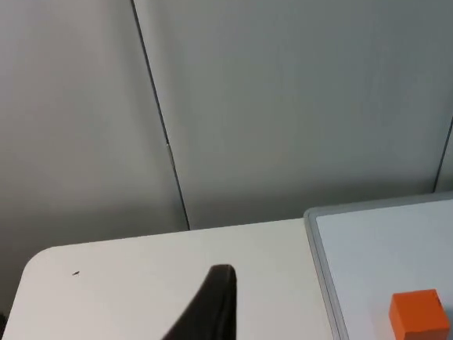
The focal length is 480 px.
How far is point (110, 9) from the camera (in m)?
0.529
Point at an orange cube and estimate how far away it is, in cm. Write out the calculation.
Location: (420, 316)
Opposite edges: (389, 314), (446, 314)
Span in pixels = 446 − 389 = 57 px
True span ≈ 6.4 cm
Distance from the camera = focal length × true span ÷ span in pixels = 480 × 6.4 ÷ 57 = 53.9 cm
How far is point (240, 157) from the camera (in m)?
0.690
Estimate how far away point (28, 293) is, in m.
0.653
